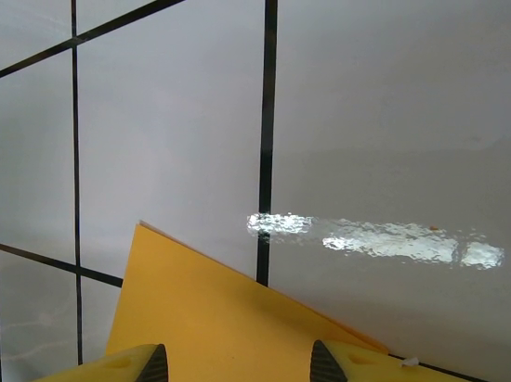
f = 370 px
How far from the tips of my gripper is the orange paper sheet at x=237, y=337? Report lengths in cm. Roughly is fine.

2 cm

